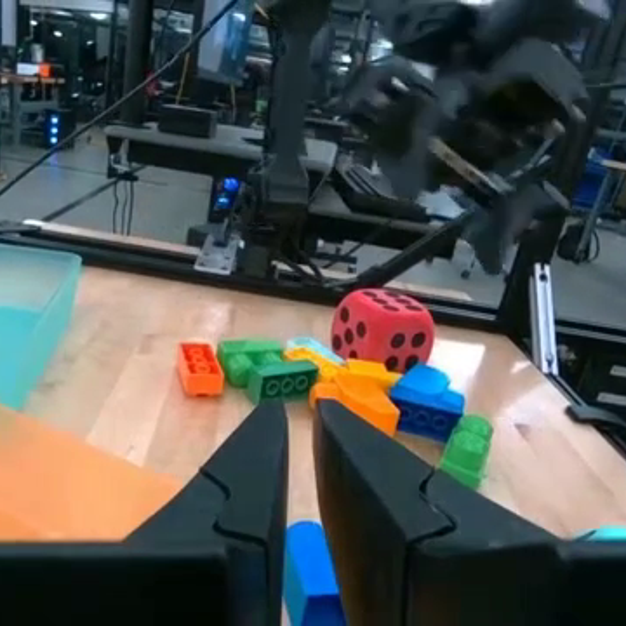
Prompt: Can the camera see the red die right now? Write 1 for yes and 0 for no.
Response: 1

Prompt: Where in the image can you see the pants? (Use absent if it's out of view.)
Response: absent

